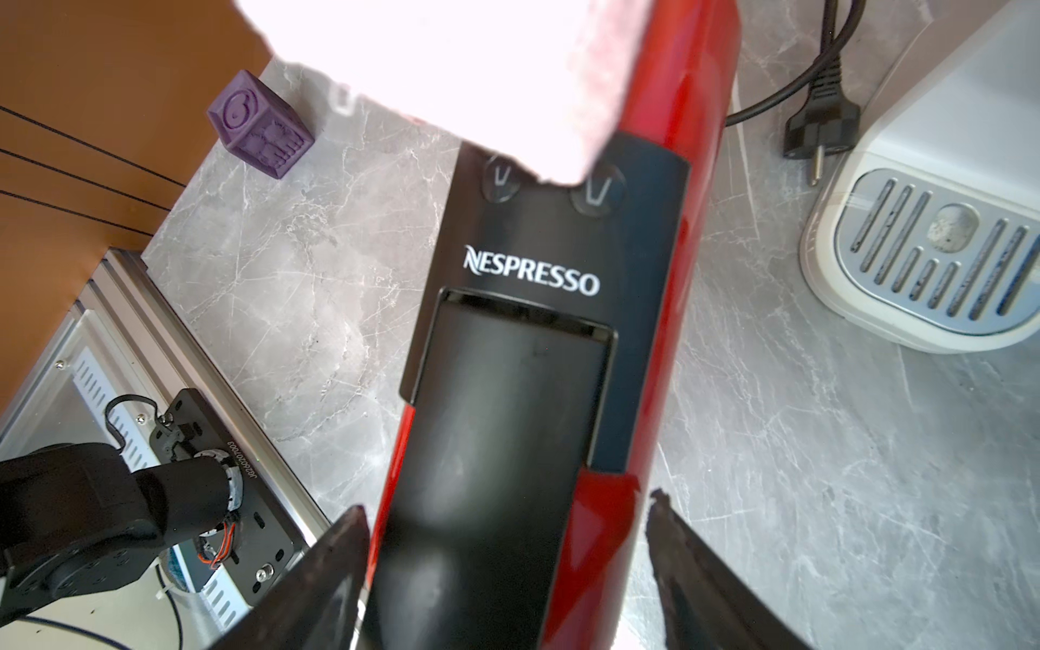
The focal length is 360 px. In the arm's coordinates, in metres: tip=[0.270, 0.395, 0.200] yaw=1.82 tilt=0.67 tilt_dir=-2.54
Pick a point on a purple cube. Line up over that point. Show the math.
Purple cube: pixel (258, 125)
Spot straight below the gripper: (510, 525)
Gap right in the picture ≈ -0.273 m
Gap up in the picture ≈ 0.247 m
Picture right, in the arm's axes = (cos(yaw), sin(yaw)) = (cos(1.82), sin(1.82)) = (-0.247, 0.969)
Picture up, in the arm's axes = (-sin(yaw), cos(yaw)) = (-0.969, -0.247)
Move = gap right × picture right + gap up × picture up = -0.273 × (-0.247, 0.969) + 0.247 × (-0.969, -0.247) = (-0.172, -0.326) m
Goal = tip + move = (0.270, 0.395) + (-0.172, -0.326) = (0.098, 0.069) m
Length of the move = √((-0.172)² + (-0.326)²) = 0.369 m
Lined up before the move (within 0.02 m)? 0.369 ≥ 0.02, so no
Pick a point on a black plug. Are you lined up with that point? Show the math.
Black plug: pixel (821, 131)
Spot straight below the gripper: (510, 525)
Gap right in the picture ≈ 0.159 m
Gap up in the picture ≈ 0.179 m
Picture right, in the arm's axes = (cos(yaw), sin(yaw)) = (cos(1.82), sin(1.82)) = (-0.247, 0.969)
Picture up, in the arm's axes = (-sin(yaw), cos(yaw)) = (-0.969, -0.247)
Move = gap right × picture right + gap up × picture up = 0.159 × (-0.247, 0.969) + 0.179 × (-0.969, -0.247) = (-0.213, 0.110) m
Goal = tip + move = (0.270, 0.395) + (-0.213, 0.110) = (0.057, 0.505) m
Length of the move = √((-0.213)² + 0.110²) = 0.240 m
Lined up (within 0.02 m)? 0.240 ≥ 0.02, so no
